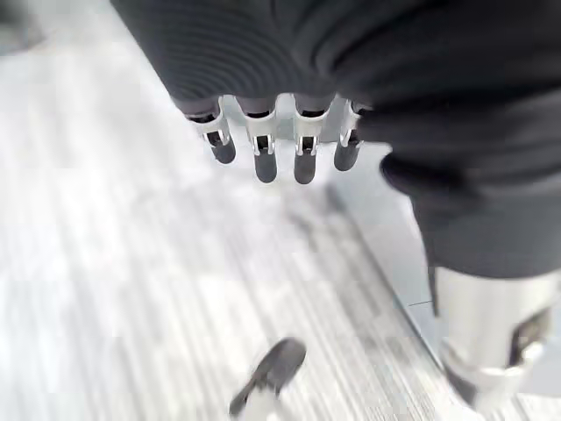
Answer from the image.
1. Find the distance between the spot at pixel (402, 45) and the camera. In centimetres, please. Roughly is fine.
6 centimetres
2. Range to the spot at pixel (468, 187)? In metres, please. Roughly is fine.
0.09 metres
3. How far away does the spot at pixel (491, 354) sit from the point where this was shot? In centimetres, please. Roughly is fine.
15 centimetres
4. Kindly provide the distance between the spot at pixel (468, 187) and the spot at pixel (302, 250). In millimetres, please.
531 millimetres
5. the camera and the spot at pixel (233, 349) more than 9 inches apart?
yep
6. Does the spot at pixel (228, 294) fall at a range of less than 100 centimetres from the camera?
yep
